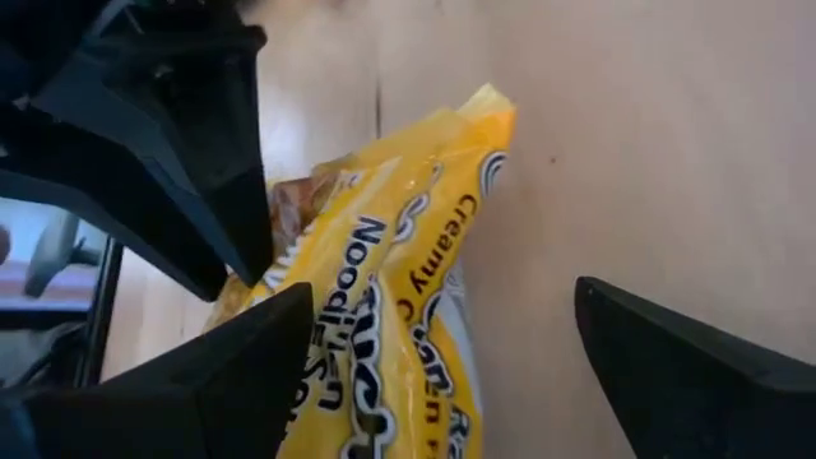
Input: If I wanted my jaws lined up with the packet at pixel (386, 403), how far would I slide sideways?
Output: About 1.5 cm left, I think.
